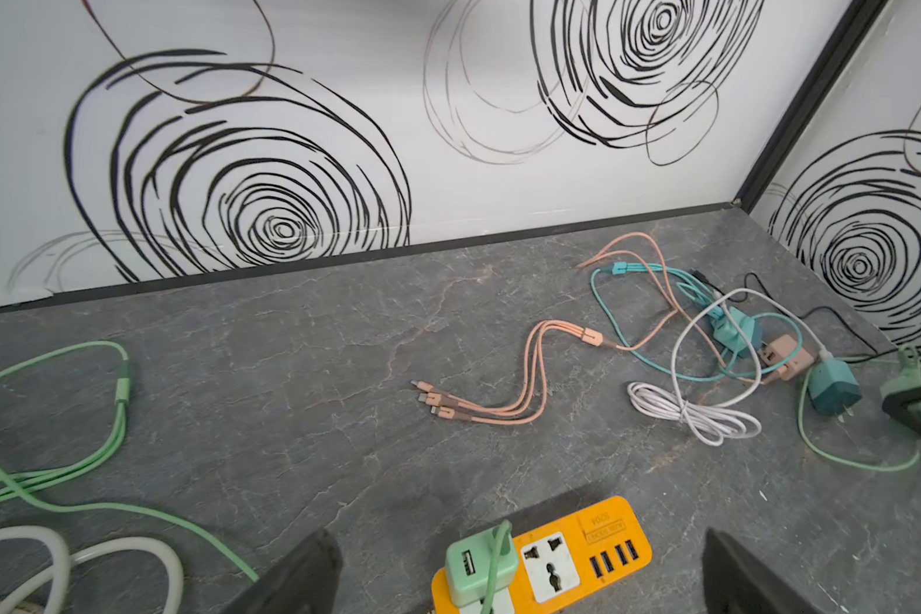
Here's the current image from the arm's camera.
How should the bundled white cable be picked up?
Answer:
Grip the bundle gently and avoid snagging nearby cables.
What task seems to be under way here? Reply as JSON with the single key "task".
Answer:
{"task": "sorting or plugging in charging cables and adapters"}
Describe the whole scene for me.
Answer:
Several coloured charging cables and plug adapters are spread over a dark grey, stone-patterned surface, with a power strip near the bottom edge. A green adapter sits on the strip, and more adapters lie among tangled cables on the right. The white walls behind are decorated with black swirling circles.
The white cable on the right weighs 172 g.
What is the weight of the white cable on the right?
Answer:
The white cable on the right weighs 172 g.
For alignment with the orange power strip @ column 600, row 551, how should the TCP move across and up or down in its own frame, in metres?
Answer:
0.062 metres right and 0.182 metres down to line up with the orange power strip @ column 600, row 551.
